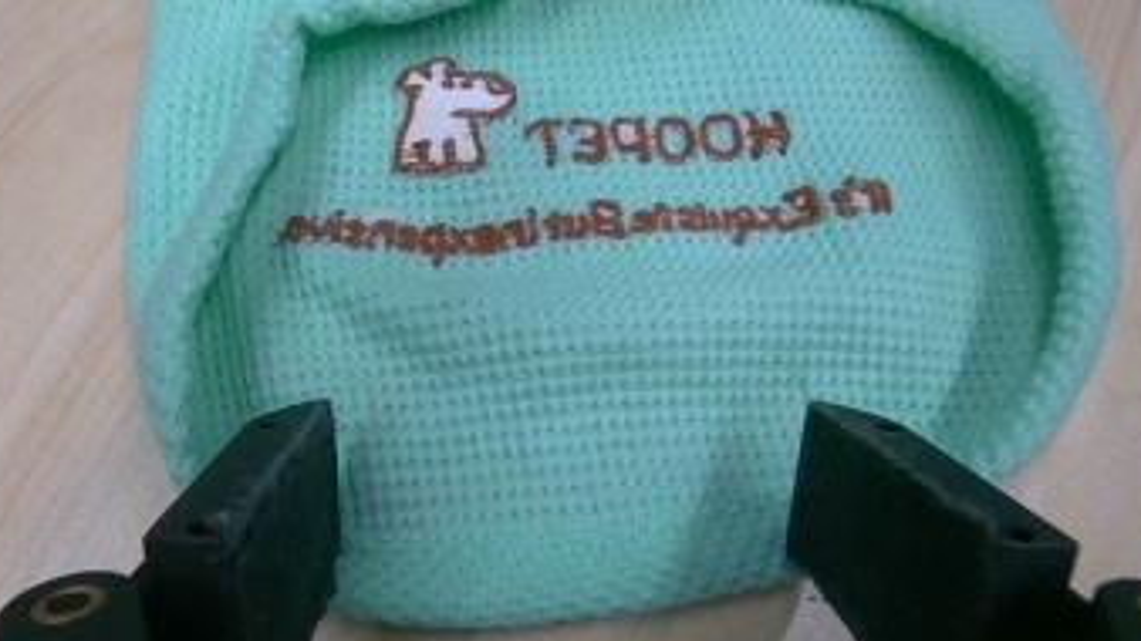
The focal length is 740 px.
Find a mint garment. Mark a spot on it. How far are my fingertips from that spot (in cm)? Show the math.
Where the fingertips would meet: at (565, 453), depth: about 11.4 cm
Mint garment: at (575, 227), depth: about 10.7 cm
Ahead = object depth - fingertip depth = 10.7 - 11.4 = -0.7 cm
Right of the fingertips: about 0.1 cm
Down from the fingertips: about -3.3 cm
Straight-line distance = sqrt(ahead^2 + right^2 + down^2) = sqrt((-0.7)^2 + 0.1^2 + (-3.3)^2) = 3.4 cm
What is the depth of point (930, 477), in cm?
7.1
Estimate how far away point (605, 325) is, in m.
0.099
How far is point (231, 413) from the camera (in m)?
0.098
